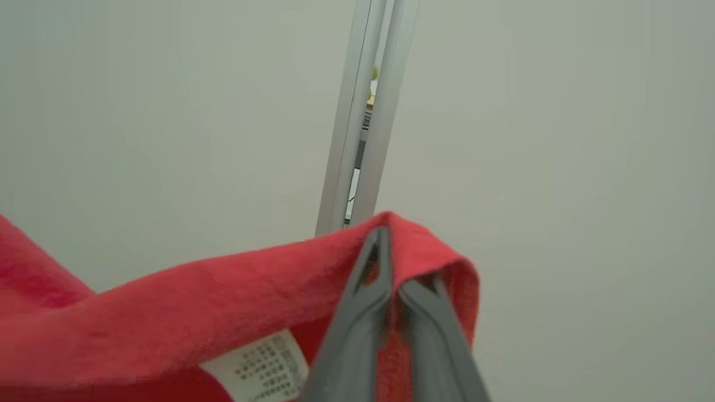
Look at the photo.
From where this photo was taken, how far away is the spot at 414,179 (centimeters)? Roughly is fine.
about 50 cm

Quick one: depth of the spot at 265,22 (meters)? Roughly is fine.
about 0.52 m

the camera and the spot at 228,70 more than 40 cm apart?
yep

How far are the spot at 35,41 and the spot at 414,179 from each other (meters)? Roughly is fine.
about 0.60 m

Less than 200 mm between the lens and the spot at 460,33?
nope

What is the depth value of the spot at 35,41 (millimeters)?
about 588 mm

